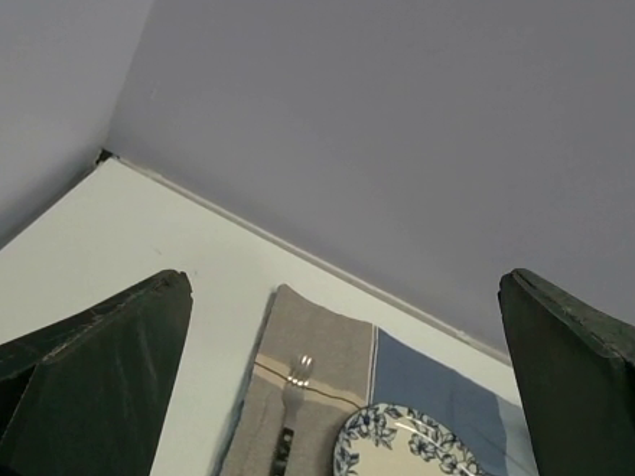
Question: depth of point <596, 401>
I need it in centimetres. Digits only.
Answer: 8.8

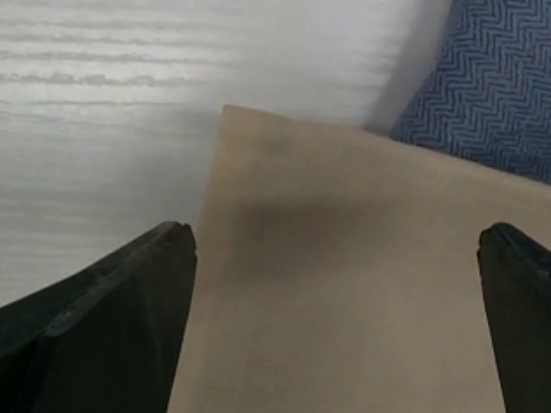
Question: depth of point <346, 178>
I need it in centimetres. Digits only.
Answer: 18.4

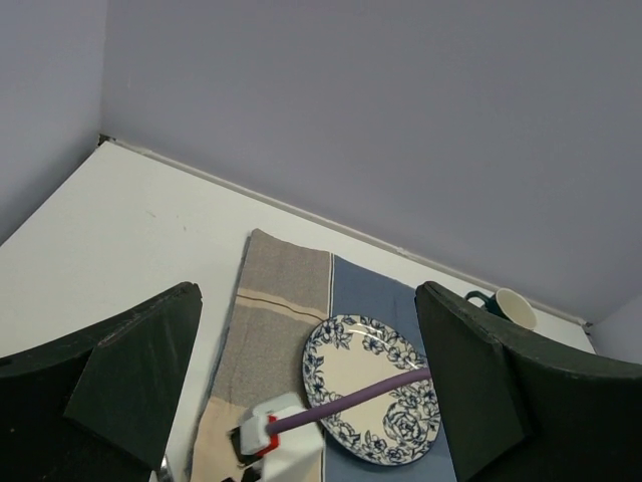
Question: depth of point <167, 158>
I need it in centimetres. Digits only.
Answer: 71.5

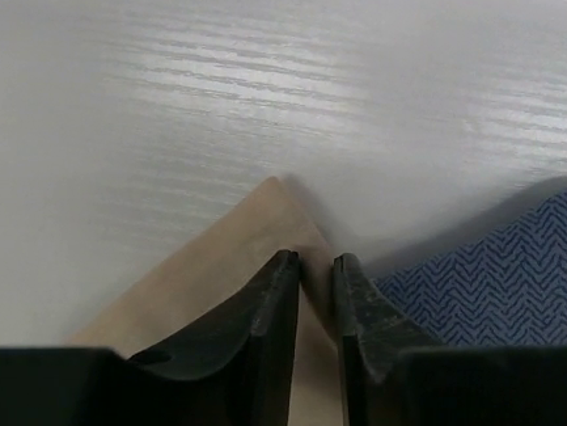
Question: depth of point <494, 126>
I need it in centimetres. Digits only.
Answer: 13.0

